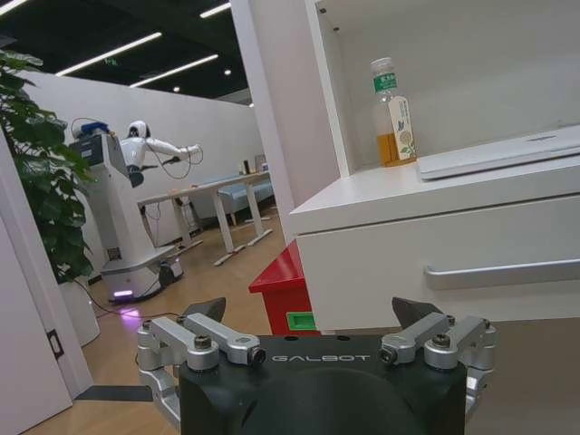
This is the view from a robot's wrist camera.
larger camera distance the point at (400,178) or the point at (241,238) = point at (241,238)
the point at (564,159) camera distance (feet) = 1.2
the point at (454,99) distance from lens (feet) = 2.7
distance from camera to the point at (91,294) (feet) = 10.1
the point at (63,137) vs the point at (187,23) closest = point at (63,137)
